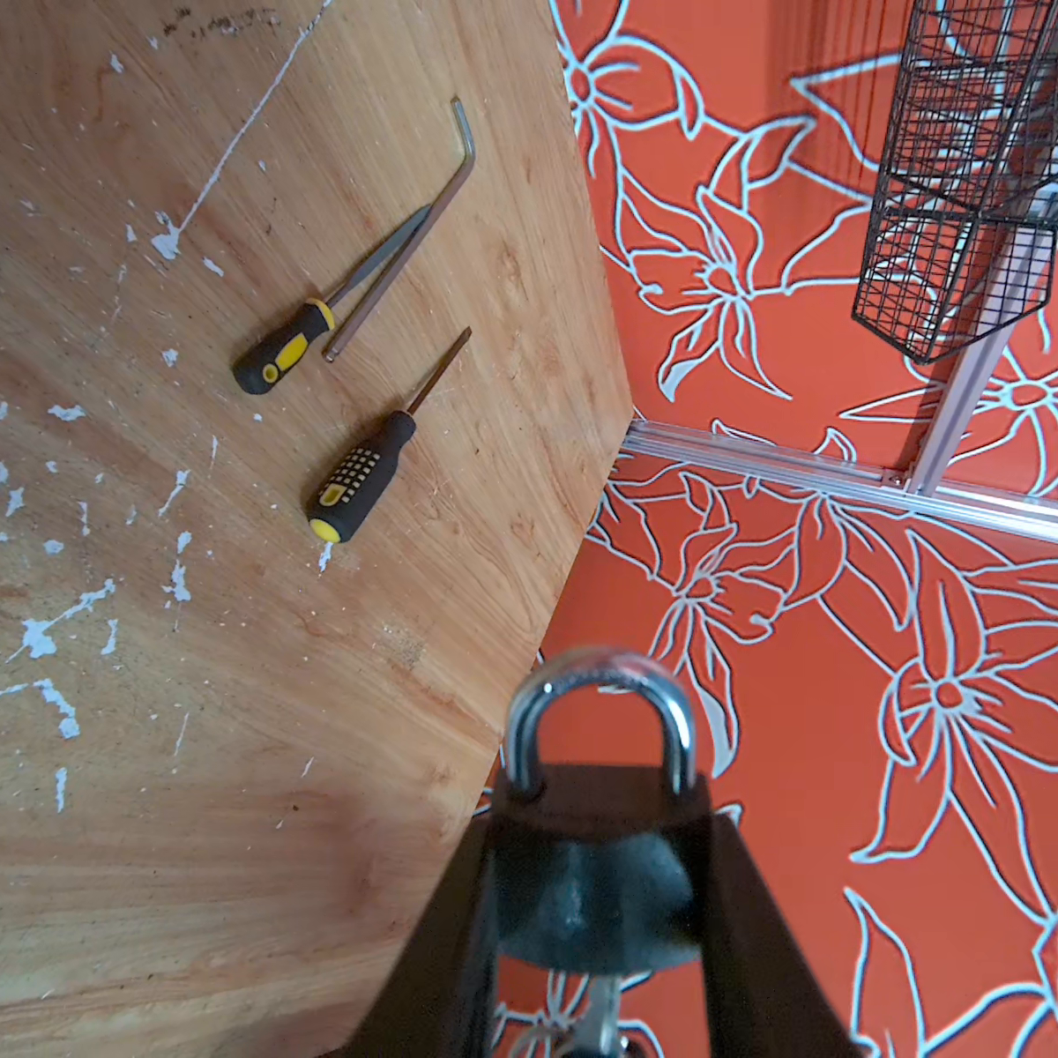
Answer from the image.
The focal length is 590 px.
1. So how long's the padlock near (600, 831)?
roughly 4.6 cm
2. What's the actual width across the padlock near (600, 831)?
roughly 3.2 cm
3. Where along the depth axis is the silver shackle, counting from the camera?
roughly 8.2 cm
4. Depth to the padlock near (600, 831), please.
roughly 8.3 cm
